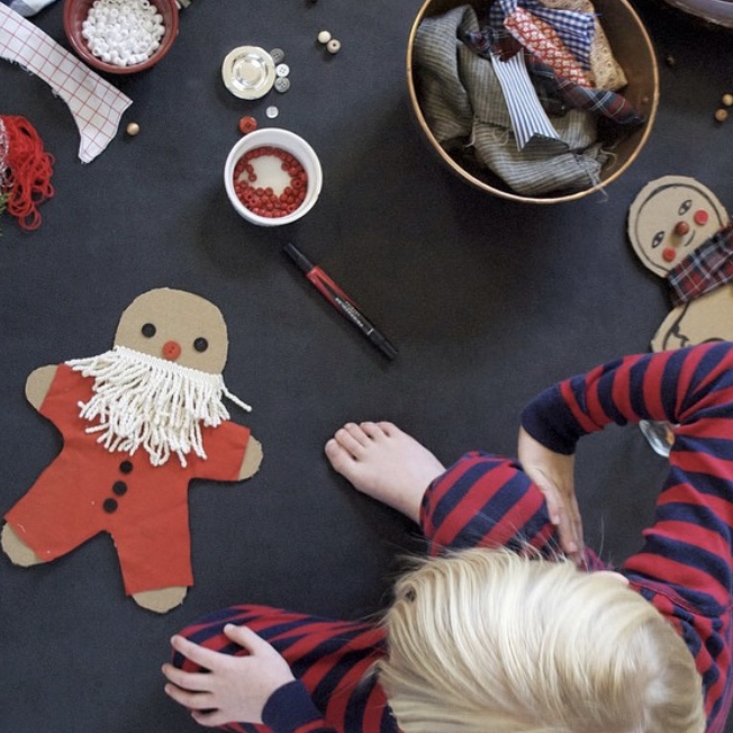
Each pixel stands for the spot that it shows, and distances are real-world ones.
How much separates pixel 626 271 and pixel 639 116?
0.69 feet

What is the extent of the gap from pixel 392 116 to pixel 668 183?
382mm

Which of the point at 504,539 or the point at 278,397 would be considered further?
the point at 278,397

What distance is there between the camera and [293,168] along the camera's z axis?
1.01 meters

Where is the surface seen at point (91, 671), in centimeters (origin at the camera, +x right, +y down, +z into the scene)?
(-33, 37, 98)

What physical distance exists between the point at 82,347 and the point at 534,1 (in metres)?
0.69

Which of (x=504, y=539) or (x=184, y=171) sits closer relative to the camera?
(x=504, y=539)

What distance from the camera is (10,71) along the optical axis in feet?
3.25

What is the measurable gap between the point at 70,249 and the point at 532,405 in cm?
60

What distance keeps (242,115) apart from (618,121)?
1.54 ft

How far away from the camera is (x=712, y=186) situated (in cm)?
109

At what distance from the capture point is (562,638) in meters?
0.61

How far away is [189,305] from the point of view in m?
1.00

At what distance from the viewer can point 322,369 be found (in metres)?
1.03

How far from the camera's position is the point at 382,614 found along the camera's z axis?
101 centimetres

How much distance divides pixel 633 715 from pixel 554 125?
67 centimetres

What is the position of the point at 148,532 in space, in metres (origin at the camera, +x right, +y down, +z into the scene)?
(-0.27, 0.20, 0.98)

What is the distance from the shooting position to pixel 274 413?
1.02m

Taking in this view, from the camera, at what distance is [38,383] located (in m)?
0.98

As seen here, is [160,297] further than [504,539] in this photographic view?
Yes

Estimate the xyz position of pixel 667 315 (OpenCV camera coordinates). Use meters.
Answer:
(0.40, -0.07, 1.07)
